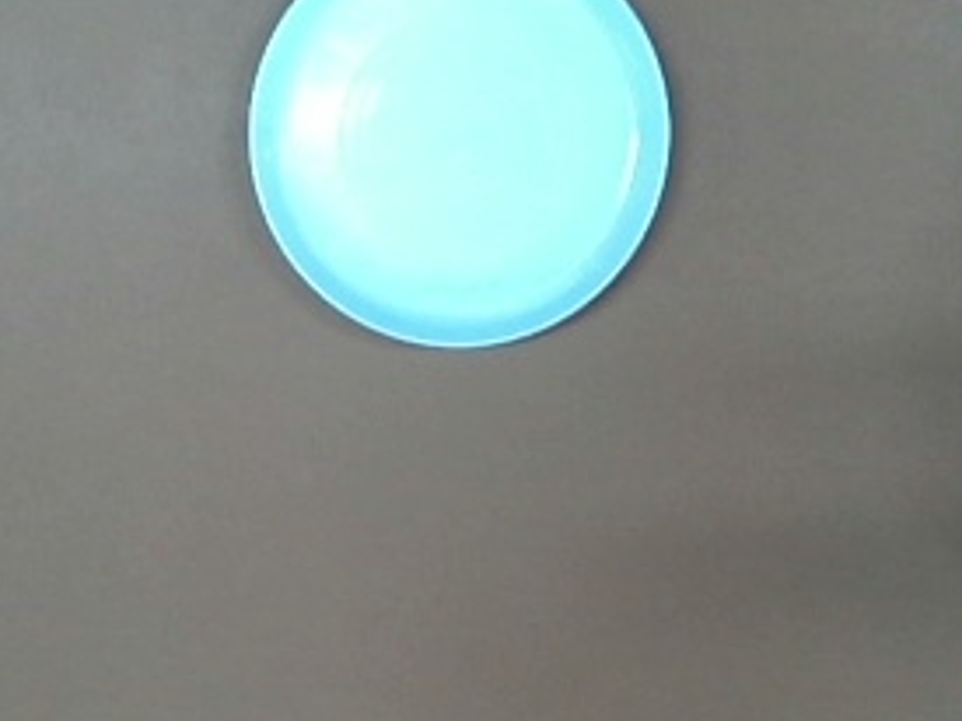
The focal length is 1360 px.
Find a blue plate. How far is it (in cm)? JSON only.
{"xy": [460, 85], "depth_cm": 60.4}
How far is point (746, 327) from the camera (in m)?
0.623
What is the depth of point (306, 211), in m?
0.614
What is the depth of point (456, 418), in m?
0.636
